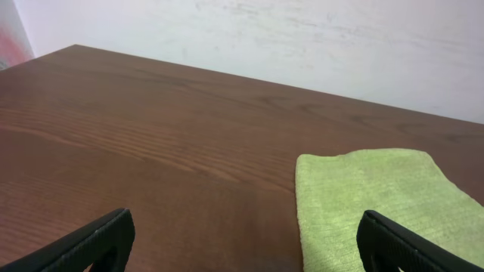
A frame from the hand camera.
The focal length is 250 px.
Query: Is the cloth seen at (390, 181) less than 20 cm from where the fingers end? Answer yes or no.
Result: No
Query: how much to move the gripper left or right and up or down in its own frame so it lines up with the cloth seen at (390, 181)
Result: 21.6 cm to the right, 14.5 cm down
